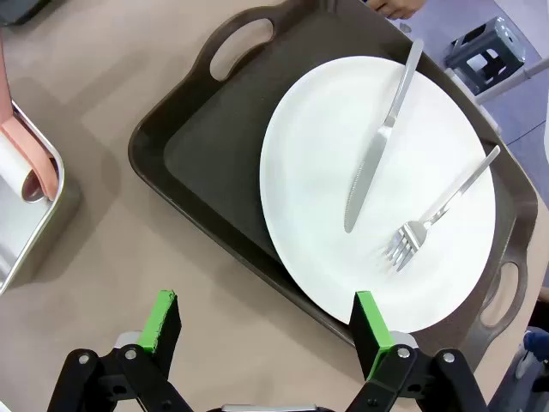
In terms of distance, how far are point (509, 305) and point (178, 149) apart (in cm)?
41.0

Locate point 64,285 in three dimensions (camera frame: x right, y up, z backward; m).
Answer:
(-0.173, -0.061, -0.209)

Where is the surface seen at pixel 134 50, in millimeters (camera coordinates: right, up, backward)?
(-132, 151, -243)

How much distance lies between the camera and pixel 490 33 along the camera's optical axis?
42.75 inches

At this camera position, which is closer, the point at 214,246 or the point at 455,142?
the point at 214,246

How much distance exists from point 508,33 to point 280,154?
5.535 ft

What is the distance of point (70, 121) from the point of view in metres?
0.225

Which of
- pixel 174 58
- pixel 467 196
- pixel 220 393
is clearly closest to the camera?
pixel 220 393

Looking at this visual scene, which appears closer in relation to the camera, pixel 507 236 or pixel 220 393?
pixel 220 393

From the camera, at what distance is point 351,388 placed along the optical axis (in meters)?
0.247

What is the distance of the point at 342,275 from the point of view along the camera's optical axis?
0.237 m

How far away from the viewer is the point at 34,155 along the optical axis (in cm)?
16.5

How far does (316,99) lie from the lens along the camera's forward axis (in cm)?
25.0

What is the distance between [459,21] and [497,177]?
1.932 meters

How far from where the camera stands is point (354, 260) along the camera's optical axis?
0.243m

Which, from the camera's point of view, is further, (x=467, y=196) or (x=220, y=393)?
(x=467, y=196)

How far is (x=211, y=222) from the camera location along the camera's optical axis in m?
0.227

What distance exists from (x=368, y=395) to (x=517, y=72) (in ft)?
5.589

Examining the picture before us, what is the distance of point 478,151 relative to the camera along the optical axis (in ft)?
0.924

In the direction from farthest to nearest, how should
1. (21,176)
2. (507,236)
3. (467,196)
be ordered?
1. (507,236)
2. (467,196)
3. (21,176)

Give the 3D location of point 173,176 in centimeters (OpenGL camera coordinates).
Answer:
(-8.0, 2.8, -23.5)

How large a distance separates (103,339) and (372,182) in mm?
262

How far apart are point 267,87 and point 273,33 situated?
63 millimetres
